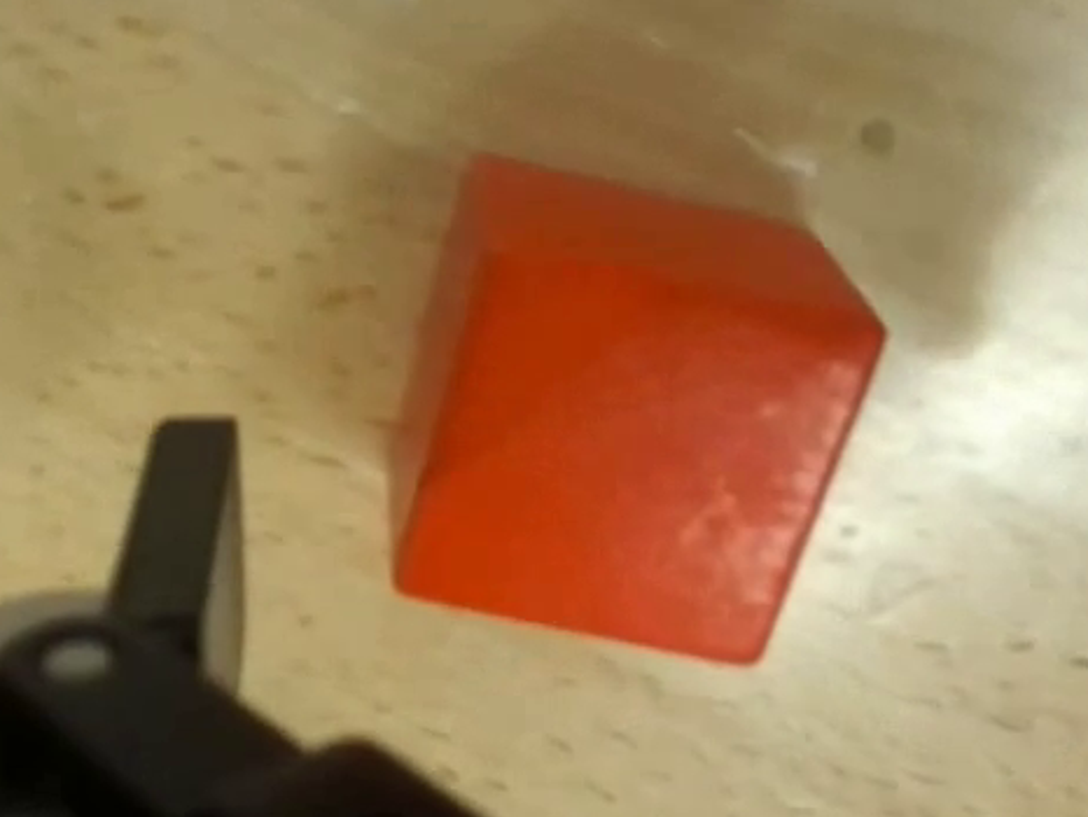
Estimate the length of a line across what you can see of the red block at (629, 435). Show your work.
Actual size ≈ 4.3 cm
Edges: (584, 633), (684, 198)
Apparent size = √((684 - 584)² + (633 - 198)²) = 446 px
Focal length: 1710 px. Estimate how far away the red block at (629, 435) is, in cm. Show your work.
Distance from the camera = focal length · actual size / apparent size = 1710 · 4.3 / 446 = 16.5 cm
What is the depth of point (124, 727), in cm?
10.7
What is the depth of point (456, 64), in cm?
16.7
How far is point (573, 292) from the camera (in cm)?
14.6
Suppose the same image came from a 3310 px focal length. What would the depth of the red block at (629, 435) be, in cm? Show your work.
Distance from the camera = focal length · actual size / apparent size = 3310 · 4.3 / 446 = 31.9 cm
